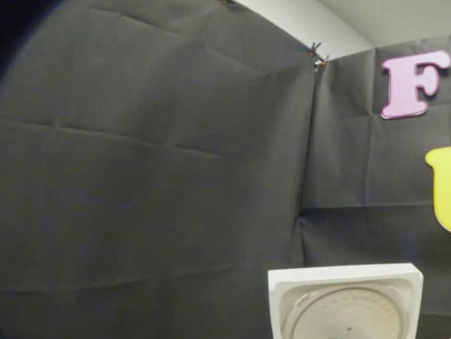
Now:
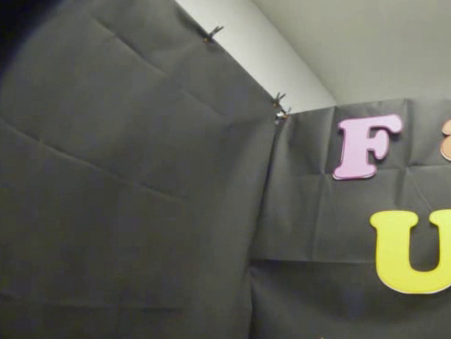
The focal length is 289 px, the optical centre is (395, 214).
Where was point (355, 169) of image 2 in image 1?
[405, 107]
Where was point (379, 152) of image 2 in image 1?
[429, 88]
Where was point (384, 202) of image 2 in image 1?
[439, 139]
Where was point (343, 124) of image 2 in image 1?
[387, 64]
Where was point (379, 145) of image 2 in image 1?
[429, 82]
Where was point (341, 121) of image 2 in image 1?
[385, 61]
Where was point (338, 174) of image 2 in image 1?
[386, 113]
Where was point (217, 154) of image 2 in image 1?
[254, 106]
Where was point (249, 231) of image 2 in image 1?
[296, 181]
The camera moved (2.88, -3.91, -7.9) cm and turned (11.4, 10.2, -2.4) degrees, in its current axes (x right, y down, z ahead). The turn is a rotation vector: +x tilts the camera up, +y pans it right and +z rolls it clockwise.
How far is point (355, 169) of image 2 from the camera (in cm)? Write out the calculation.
In image 1: (405, 107)
Lens distortion: too large to triangulate
Estimated depth ≈ 123.1 cm
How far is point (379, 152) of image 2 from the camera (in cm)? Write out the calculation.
In image 1: (429, 88)
Lens distortion: too large to triangulate
Estimated depth ≈ 122.7 cm
